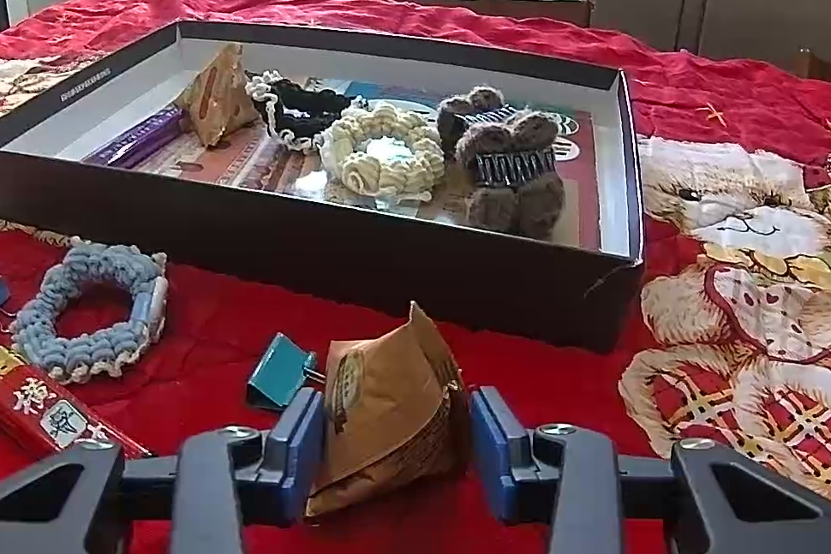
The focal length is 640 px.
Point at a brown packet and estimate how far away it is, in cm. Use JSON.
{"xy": [395, 390], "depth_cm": 13.6}
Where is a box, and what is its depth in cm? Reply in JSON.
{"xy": [361, 252], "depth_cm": 22.7}
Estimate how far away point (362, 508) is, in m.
0.168
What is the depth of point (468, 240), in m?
0.212
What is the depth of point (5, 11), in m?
1.584
